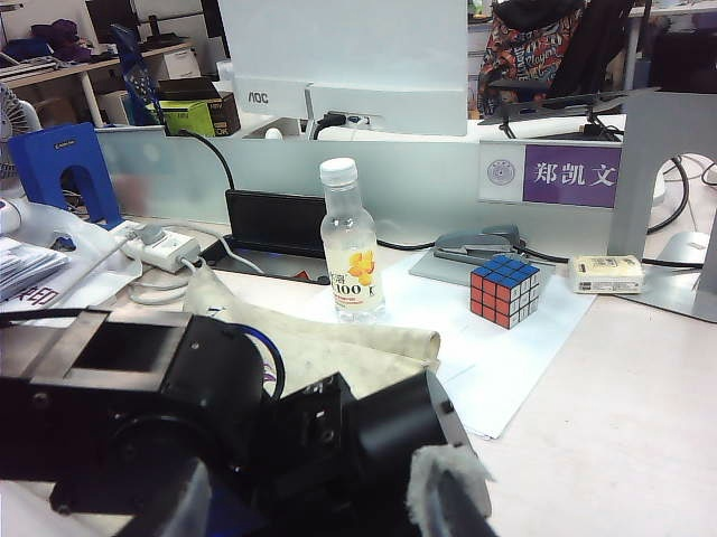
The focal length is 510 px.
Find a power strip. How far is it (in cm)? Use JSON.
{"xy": [169, 247], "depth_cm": 79.1}
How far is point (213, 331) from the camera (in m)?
0.204
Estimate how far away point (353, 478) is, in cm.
18.9
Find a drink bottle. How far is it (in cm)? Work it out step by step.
Location: (348, 241)
Endpoints: (322, 241), (376, 235)
Size in pixels = sqrt((376 - 322)^2 + (241 - 235)^2) = 54 px
Real size: about 6.4 cm
Distance = focal length * real size / size in pixels = 510 * 6.4 / 54 = 60.4 cm
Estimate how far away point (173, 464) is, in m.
0.165
